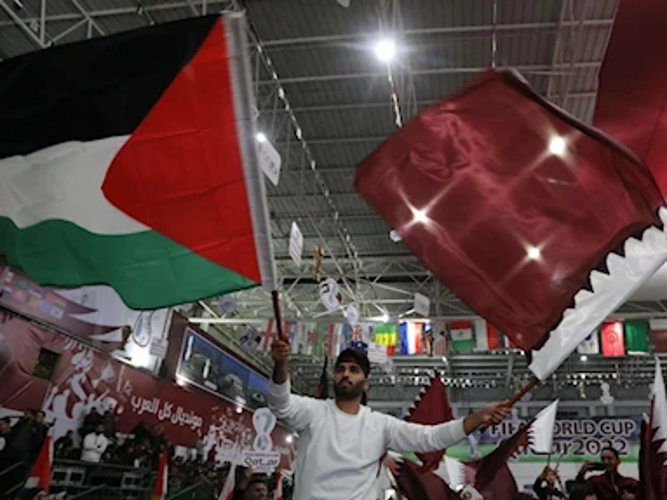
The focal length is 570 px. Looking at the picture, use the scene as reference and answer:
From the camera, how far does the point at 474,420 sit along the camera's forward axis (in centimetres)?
205

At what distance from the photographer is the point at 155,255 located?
2.41 meters

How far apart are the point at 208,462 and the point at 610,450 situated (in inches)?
463

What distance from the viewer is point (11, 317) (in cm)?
892

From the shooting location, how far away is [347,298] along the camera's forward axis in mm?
17219

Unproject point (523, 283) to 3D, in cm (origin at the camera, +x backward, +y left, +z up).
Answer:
(-247, -86, -15)

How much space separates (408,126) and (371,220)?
10.9 meters

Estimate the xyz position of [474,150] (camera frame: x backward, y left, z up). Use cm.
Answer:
(-263, -67, 47)

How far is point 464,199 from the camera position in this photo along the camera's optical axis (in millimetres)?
2680

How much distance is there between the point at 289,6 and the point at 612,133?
5.67 meters

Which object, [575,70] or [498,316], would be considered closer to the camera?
[498,316]

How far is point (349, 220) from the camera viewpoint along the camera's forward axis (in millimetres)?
13820

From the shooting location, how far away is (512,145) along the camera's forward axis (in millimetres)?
2510

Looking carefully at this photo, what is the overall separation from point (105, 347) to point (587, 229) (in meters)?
10.4

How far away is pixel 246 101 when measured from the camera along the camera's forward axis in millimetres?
2098

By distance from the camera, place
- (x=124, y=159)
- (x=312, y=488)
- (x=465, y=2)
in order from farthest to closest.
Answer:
(x=465, y=2), (x=124, y=159), (x=312, y=488)

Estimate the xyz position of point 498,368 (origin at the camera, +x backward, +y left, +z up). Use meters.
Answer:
(-21.78, -6.60, -4.72)

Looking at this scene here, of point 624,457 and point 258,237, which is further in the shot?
point 624,457

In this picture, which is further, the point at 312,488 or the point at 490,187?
the point at 490,187

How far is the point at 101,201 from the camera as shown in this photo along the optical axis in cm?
243

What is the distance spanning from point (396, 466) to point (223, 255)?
375 cm

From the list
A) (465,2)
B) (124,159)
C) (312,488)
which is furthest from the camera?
(465,2)

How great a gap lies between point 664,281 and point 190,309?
1253 centimetres
